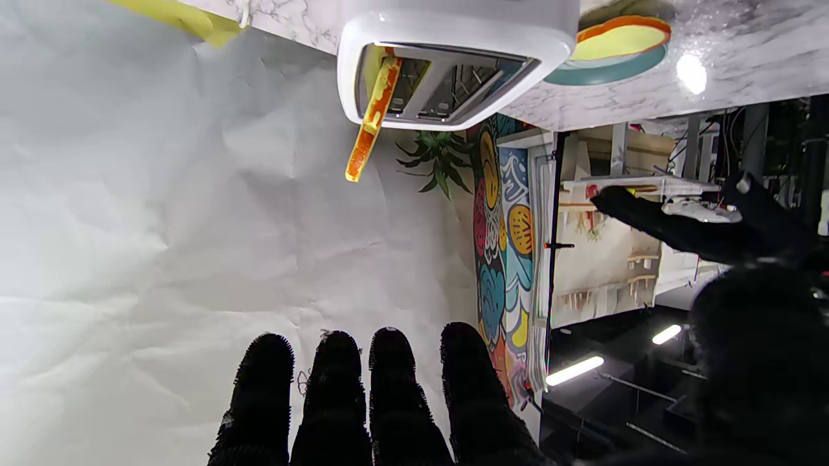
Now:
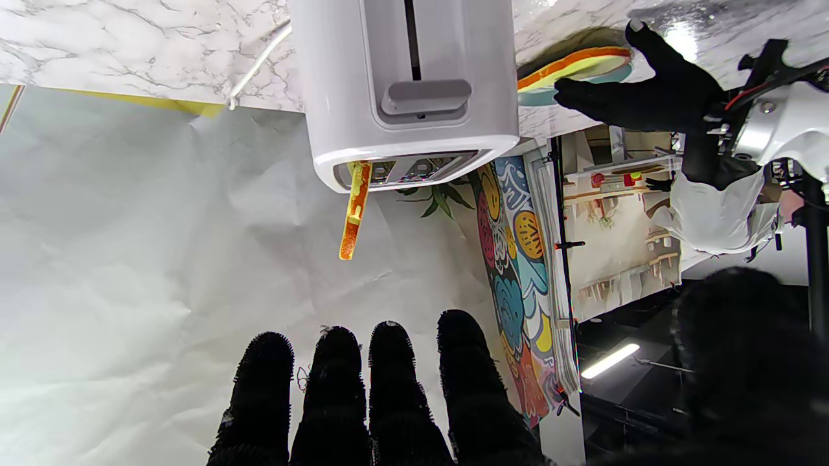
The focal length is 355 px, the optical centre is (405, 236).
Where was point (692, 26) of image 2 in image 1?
[735, 14]
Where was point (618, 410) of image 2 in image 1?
[574, 418]
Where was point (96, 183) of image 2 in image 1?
[82, 90]
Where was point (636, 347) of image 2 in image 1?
[601, 361]
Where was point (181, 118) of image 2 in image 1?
[184, 39]
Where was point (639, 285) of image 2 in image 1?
[615, 300]
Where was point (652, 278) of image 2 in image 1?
[628, 296]
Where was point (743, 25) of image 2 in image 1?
[785, 24]
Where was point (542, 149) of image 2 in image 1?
[547, 147]
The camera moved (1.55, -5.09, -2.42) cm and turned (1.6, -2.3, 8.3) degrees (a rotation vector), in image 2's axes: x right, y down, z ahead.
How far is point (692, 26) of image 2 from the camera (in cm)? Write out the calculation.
Same point in image 1: (735, 14)
Lens distortion: too large to triangulate
Depth ≈ 44.1 cm
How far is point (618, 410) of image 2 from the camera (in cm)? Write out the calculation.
Same point in image 1: (574, 418)
Lens distortion: small
With the camera's turn undone = (574, 418) rotated by (-1.6, 2.3, -8.3) degrees = (621, 406)
Disparity in y = 406 − 410 = -4 px, too small to triangulate
Depth ≈ 351.9 cm
